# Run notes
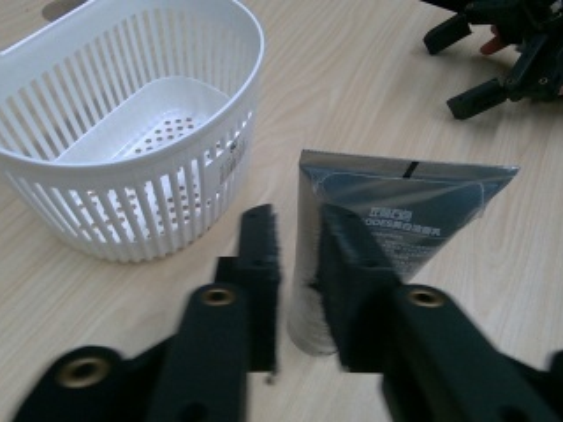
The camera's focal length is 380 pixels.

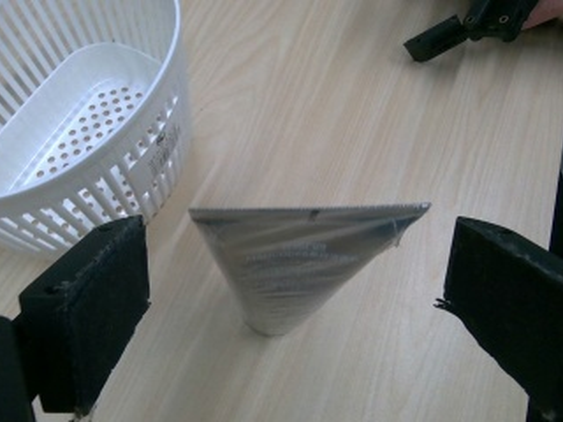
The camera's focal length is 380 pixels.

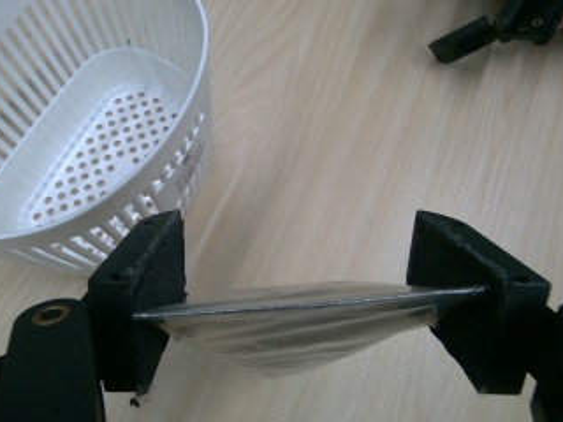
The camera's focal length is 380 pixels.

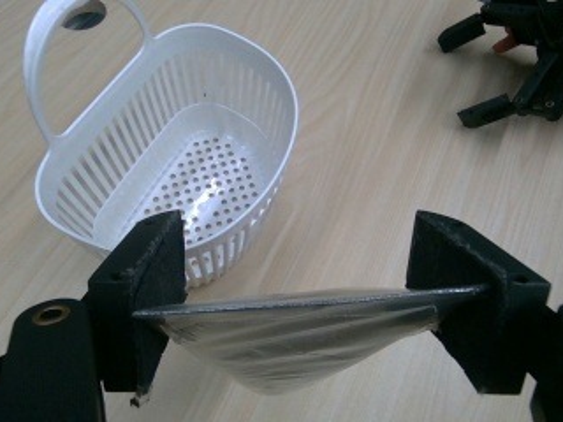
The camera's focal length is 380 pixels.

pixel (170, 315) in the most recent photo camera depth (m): 0.068
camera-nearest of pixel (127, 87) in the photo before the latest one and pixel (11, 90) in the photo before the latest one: pixel (11, 90) in the photo before the latest one
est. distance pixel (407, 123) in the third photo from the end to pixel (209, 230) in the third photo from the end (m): 0.234
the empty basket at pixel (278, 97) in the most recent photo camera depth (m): 0.251
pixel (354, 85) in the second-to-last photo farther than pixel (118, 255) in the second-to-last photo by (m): 0.216
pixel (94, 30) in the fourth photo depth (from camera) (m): 0.368
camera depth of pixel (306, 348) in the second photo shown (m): 0.220
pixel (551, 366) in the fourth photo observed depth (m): 0.066
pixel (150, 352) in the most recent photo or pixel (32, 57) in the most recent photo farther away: pixel (32, 57) in the most recent photo
